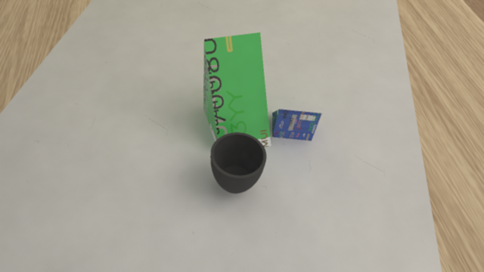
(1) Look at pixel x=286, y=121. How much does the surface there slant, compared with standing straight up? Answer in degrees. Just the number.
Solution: 0
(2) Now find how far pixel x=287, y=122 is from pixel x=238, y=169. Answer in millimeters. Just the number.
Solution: 69
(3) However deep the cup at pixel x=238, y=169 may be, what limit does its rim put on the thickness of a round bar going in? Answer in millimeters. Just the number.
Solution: 44
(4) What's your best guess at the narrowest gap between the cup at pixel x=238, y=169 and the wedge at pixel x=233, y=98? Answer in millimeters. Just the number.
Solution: 14
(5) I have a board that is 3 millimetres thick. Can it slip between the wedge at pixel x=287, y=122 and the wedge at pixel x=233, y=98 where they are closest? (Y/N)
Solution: Y
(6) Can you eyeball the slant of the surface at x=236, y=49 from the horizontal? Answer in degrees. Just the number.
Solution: 53
